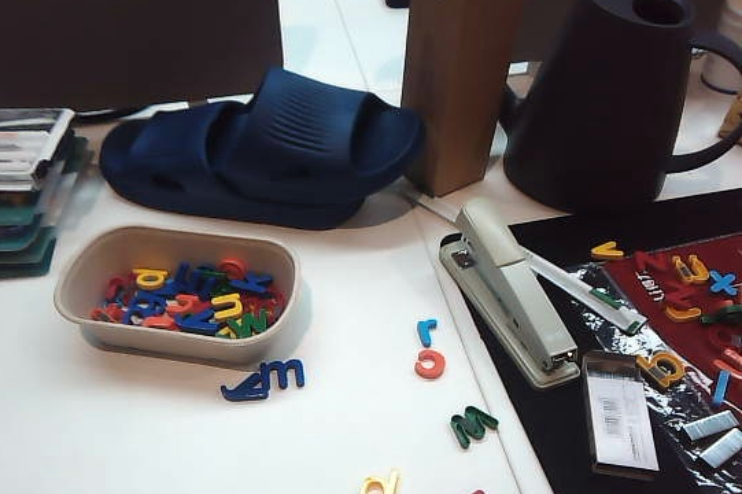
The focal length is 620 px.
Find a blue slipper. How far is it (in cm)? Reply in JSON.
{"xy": [261, 147], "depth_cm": 54.3}
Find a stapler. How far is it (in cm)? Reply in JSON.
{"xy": [512, 292], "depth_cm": 46.6}
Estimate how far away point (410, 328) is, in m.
0.507
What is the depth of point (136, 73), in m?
0.678
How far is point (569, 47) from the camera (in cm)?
52.4
